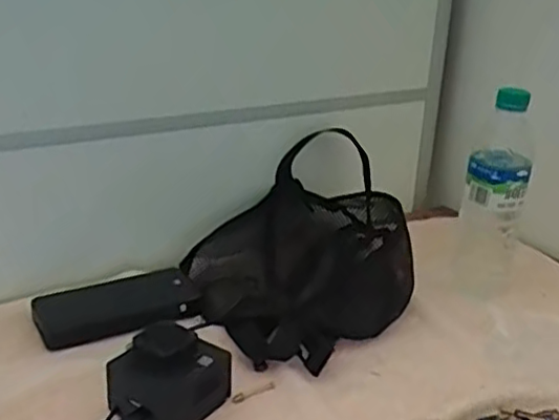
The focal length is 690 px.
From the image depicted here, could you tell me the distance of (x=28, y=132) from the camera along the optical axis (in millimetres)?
614

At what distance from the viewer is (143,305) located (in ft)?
2.19

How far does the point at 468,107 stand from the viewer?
37.50 inches

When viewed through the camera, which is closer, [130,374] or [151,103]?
[130,374]

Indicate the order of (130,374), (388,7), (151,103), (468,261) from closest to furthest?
(130,374) → (151,103) → (468,261) → (388,7)

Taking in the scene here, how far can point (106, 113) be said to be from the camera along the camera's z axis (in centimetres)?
63.9

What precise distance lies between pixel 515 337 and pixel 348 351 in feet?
0.52

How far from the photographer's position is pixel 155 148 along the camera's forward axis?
71.1cm

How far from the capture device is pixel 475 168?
0.71 meters

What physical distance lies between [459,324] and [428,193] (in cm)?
34.7

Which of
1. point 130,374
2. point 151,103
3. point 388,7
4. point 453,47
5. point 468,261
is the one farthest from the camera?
point 453,47

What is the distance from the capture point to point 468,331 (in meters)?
0.66

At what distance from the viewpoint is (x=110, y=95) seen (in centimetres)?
60.5

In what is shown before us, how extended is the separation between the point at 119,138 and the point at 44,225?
228 mm

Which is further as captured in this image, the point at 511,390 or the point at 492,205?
the point at 492,205

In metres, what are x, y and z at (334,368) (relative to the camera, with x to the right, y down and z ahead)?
(0.049, 0.142, 0.617)

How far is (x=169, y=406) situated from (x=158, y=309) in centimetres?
15.4

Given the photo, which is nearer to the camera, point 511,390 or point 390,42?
point 511,390

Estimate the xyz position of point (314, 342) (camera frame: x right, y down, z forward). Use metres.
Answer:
(0.031, 0.118, 0.611)

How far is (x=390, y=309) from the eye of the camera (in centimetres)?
67.1

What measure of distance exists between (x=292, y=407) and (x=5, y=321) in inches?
11.73

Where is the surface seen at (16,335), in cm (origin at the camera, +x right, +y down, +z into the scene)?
(-24.9, 11.9, 65.3)

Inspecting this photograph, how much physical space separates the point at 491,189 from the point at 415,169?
0.27 metres
